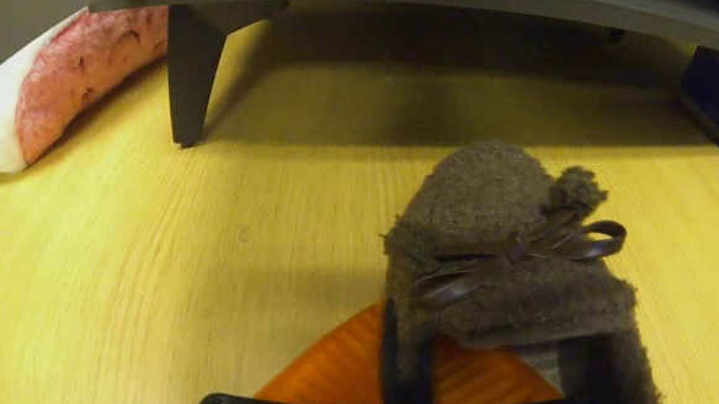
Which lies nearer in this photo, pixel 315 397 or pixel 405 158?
pixel 315 397

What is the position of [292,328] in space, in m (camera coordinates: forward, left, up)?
(0.165, 0.030, -0.064)

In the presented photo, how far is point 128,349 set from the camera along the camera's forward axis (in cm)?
14.9

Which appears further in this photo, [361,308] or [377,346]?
[361,308]

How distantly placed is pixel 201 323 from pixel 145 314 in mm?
30

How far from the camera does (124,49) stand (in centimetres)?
25.3

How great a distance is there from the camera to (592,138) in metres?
0.26

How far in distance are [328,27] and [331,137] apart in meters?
0.19

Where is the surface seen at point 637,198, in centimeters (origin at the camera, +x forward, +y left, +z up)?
(21.5, -18.2, -0.6)

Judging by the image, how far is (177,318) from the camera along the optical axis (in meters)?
0.16

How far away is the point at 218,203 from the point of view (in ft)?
0.69

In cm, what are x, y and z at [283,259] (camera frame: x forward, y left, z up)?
(18.8, 3.7, -3.2)

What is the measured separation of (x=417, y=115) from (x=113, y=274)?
0.23 m

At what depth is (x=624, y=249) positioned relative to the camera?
18.6 centimetres

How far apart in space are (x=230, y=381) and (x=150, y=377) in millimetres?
39

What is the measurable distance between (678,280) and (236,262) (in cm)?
24.1

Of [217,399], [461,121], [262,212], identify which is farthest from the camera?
[461,121]

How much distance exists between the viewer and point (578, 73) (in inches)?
12.71

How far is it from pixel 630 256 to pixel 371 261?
0.14 metres

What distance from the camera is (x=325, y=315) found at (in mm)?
169

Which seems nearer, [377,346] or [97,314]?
[377,346]

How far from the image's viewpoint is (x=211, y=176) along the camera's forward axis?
0.727 feet

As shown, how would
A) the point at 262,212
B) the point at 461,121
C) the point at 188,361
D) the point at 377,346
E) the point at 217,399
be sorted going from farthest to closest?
the point at 461,121
the point at 262,212
the point at 188,361
the point at 377,346
the point at 217,399
